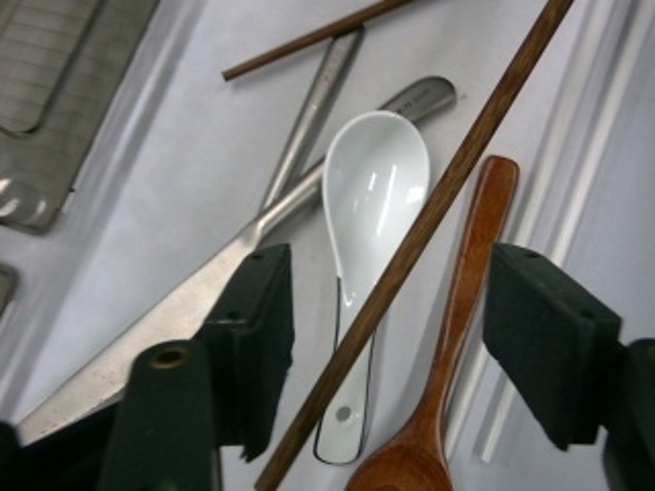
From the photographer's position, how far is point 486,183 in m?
0.177

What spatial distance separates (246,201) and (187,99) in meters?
0.062

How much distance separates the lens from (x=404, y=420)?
0.550ft

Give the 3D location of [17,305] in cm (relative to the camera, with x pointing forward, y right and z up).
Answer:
(20.3, -13.7, -2.7)

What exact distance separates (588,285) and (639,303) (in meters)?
0.020

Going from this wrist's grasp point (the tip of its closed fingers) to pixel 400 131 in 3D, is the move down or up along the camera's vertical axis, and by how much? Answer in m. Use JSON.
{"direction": "up", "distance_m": 0.053}

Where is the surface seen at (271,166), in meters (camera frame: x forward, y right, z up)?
(0.202, -0.025, 0.035)

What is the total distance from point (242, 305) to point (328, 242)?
114 millimetres

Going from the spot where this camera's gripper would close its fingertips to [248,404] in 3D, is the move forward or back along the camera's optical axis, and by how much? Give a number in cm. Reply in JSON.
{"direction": "back", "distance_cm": 4.1}

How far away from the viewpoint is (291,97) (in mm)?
209

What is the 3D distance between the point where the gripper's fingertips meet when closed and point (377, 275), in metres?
0.060

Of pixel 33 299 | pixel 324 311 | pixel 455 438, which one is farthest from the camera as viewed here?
pixel 33 299

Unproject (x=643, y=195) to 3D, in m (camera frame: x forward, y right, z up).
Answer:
(0.173, 0.129, 0.021)

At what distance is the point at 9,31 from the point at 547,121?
0.692ft

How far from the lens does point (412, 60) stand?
20.4 centimetres

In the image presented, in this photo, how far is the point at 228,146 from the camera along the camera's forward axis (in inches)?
8.17

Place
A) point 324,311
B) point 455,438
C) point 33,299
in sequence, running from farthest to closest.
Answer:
point 33,299 → point 324,311 → point 455,438

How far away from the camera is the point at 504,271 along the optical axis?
0.091 metres

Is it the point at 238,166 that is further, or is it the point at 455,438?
the point at 238,166

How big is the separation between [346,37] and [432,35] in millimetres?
41

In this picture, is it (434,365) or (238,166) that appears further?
(238,166)

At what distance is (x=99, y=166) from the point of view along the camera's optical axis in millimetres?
215

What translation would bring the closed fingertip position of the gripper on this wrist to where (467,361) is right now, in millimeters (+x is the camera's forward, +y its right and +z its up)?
(55, 38, -37)

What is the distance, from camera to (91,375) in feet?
0.560

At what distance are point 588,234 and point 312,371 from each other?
0.124 meters

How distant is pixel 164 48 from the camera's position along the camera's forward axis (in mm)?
226

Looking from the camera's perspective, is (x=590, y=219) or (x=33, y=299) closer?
(x=590, y=219)
